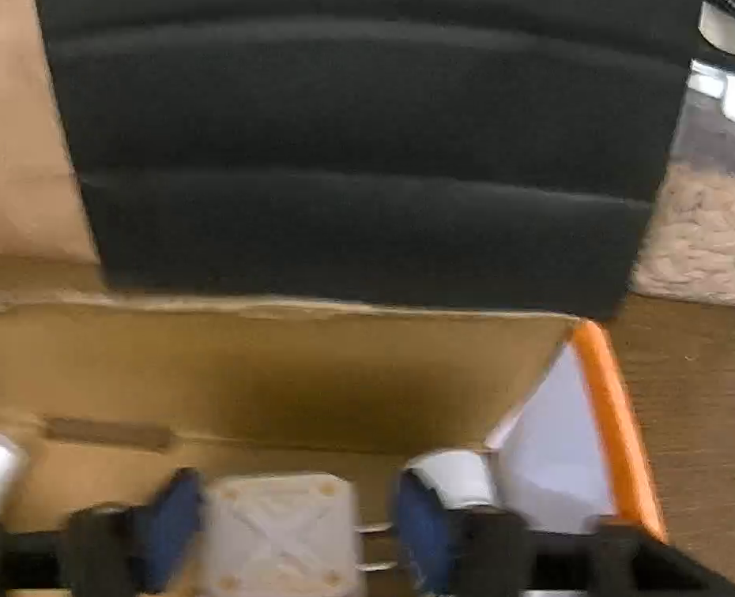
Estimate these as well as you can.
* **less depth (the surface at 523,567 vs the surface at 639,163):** the surface at 523,567
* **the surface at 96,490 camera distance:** 0.191 meters
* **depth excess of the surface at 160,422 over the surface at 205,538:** 0.053 meters
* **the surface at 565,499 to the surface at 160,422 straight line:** 0.143 meters
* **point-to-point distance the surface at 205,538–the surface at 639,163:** 0.207 meters
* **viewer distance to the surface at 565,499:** 0.152 meters
